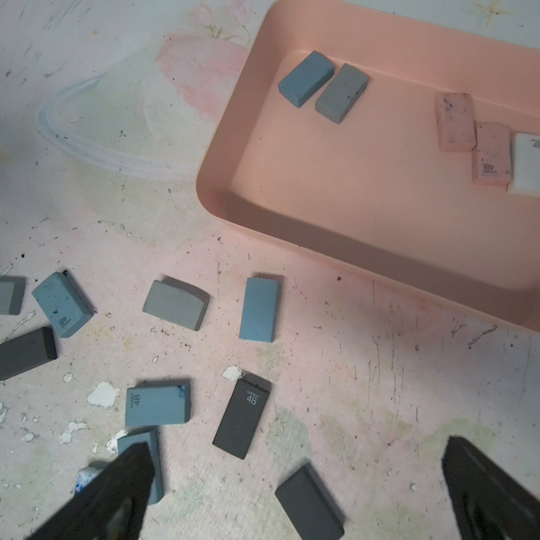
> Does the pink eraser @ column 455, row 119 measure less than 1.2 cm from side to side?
no
